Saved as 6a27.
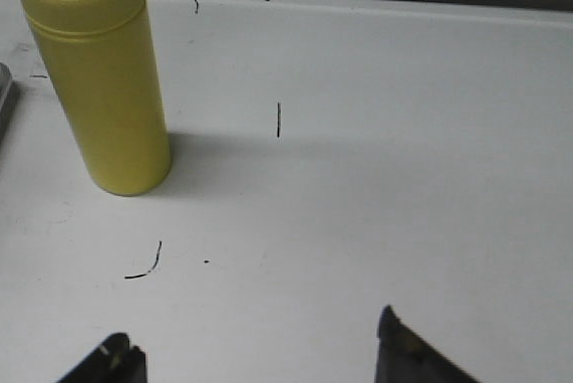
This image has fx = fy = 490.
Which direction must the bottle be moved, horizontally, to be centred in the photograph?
right

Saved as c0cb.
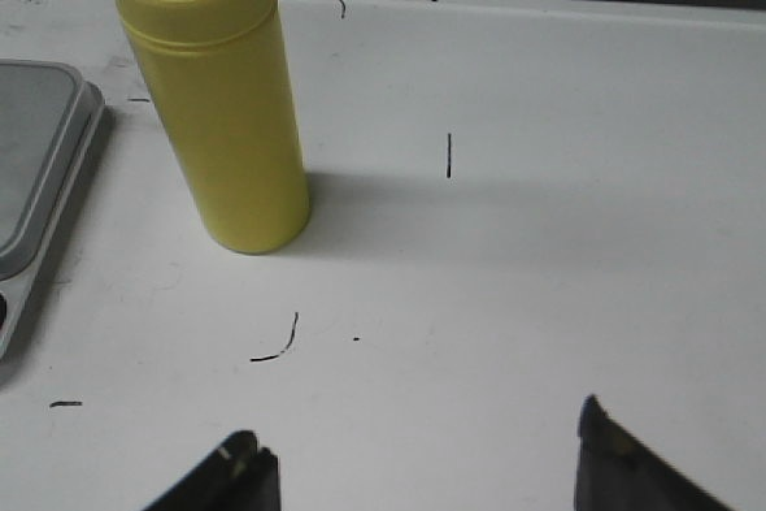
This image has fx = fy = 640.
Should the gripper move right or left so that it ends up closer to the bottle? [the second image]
left

